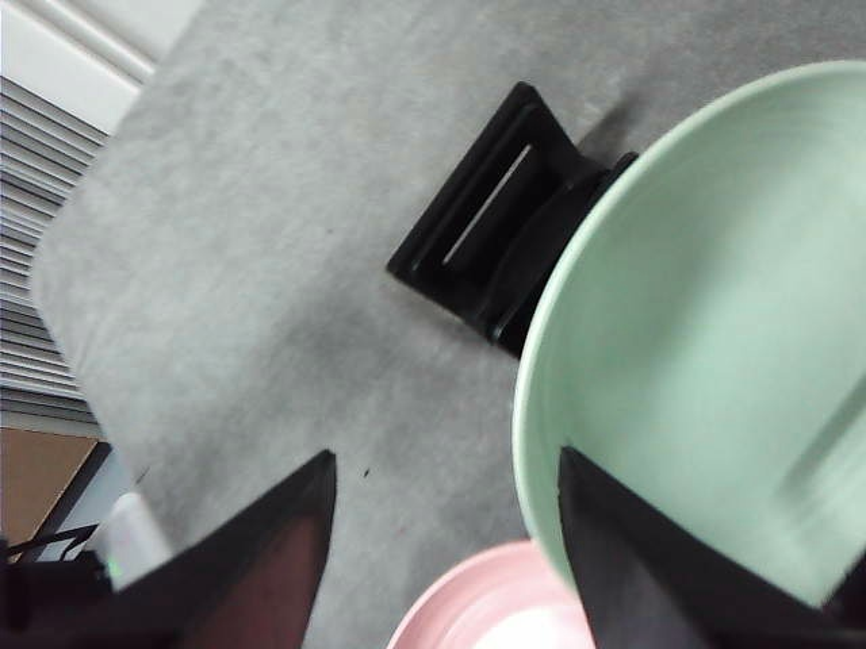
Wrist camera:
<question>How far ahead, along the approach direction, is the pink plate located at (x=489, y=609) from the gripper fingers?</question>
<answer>I'd say 128 mm.</answer>
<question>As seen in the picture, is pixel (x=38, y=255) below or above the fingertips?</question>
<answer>Pixel (x=38, y=255) appears above the fingertips in the picture.</answer>
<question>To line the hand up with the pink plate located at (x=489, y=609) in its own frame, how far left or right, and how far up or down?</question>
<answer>Go 22 mm right and 171 mm down.</answer>
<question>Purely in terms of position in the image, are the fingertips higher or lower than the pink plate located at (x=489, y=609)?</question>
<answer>In the image, the fingertips appear higher than the pink plate located at (x=489, y=609).</answer>
